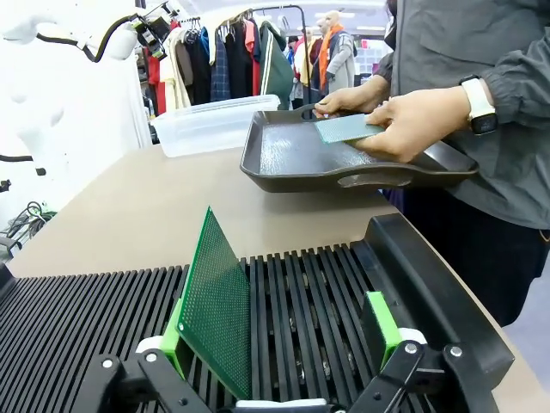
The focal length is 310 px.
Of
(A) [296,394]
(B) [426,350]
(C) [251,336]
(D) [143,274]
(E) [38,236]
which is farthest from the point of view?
(E) [38,236]

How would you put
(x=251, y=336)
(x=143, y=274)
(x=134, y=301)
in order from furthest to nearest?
(x=143, y=274) → (x=134, y=301) → (x=251, y=336)

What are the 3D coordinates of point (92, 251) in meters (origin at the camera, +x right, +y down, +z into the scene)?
(-0.248, 0.050, 0.367)

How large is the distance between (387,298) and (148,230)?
329 millimetres

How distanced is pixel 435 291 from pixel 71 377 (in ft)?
0.858

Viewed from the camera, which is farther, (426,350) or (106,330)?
(106,330)

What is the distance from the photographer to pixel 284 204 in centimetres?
43.3

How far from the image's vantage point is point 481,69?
301mm

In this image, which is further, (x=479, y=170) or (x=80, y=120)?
(x=80, y=120)

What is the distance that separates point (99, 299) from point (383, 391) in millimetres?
256

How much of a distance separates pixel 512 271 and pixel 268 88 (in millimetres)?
1653

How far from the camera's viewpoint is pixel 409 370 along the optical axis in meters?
0.090

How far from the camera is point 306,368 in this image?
17.2cm

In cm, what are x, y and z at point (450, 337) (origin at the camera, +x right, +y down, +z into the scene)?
(10.1, 7.1, 15.0)

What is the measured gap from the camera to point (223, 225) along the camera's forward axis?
0.396 m

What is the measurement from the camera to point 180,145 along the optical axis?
73.9cm

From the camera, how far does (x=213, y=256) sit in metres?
0.193

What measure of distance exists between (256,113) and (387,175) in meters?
0.359

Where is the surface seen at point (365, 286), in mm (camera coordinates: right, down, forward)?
(70, 57, 231)

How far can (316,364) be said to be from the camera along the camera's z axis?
6.78 inches

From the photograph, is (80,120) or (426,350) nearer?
(426,350)

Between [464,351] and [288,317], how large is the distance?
5.44 inches

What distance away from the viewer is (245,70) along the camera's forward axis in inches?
68.90
